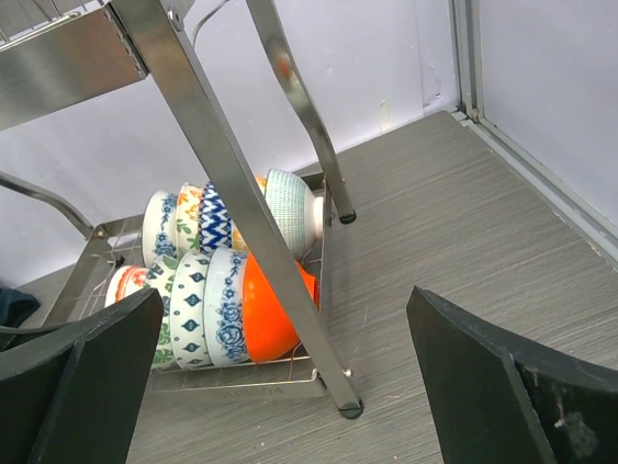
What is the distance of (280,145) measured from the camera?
27.60 inches

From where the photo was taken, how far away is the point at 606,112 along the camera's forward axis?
457 millimetres

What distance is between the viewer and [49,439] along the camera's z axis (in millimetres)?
80

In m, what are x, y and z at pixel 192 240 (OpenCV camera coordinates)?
(-0.127, 0.010, 0.466)

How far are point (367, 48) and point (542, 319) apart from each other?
0.436m

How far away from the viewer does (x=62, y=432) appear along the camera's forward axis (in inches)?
3.29

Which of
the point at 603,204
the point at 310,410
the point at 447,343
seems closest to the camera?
the point at 447,343

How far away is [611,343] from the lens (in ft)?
1.211

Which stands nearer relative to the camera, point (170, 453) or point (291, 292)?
point (291, 292)

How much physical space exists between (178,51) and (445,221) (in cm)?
41.6

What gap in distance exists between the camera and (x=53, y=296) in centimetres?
67.6

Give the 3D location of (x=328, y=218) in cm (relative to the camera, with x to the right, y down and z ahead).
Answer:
(2.3, -1.5, 51.3)

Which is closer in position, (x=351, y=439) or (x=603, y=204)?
(x=351, y=439)

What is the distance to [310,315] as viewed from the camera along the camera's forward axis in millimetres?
297

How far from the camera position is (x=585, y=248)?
1.445 ft

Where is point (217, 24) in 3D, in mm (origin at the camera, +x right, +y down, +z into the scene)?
(-121, -274, 572)

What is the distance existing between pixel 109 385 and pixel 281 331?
0.265m

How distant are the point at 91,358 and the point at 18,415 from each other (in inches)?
1.03

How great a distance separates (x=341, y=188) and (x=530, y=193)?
0.720 feet

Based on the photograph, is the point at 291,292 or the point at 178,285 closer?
the point at 291,292

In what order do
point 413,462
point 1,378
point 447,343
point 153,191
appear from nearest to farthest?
point 1,378 → point 447,343 → point 413,462 → point 153,191

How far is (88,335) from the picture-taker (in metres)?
0.097

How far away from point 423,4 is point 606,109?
0.939 ft
